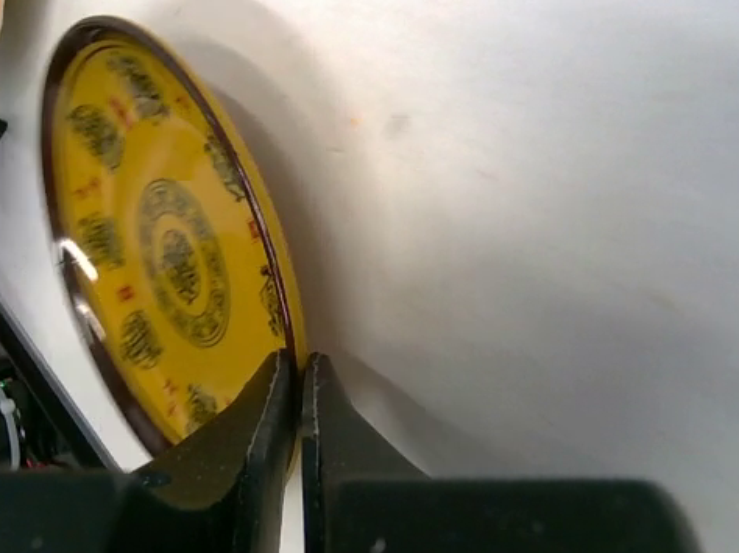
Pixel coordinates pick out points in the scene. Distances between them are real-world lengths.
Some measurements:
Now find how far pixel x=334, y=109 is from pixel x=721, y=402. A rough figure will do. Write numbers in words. eleven centimetres
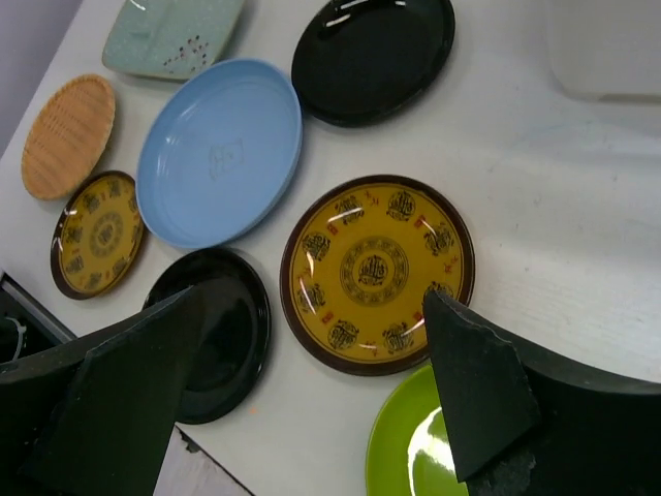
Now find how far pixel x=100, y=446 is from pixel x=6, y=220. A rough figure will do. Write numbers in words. sixty-five centimetres
